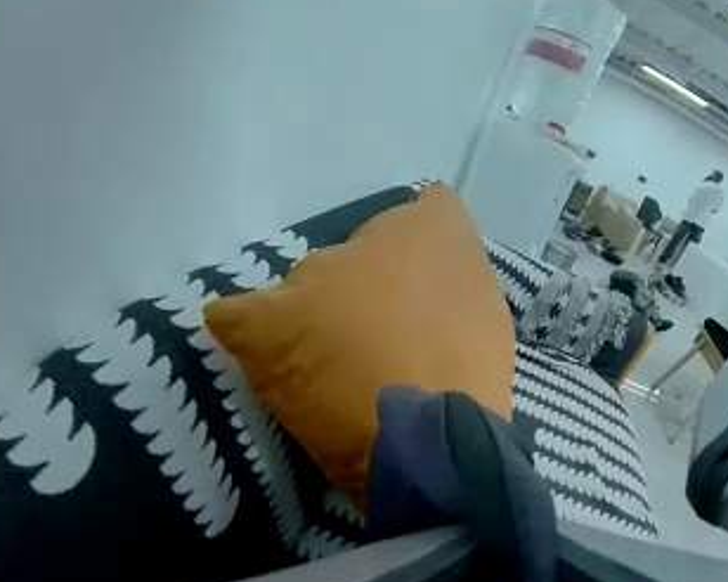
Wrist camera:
### Depth of the point at (620, 251) from the viewer? Roughly is fine.
378 centimeters

### I want to know how far the point at (237, 143) is from the camera. Roughly is fine.
32 centimeters

### I'd like the distance from the camera to the point at (450, 249). Roughly is fine.
45 centimeters

### What's the distance to the point at (556, 327) from the camera position? Roughly is fine.
74 centimeters

### From the viewpoint of this shot, is the point at (611, 521) under 30 centimeters away? Answer yes or no.
no

### Let me know the depth of the point at (334, 102). Roughly is fine.
41 centimeters

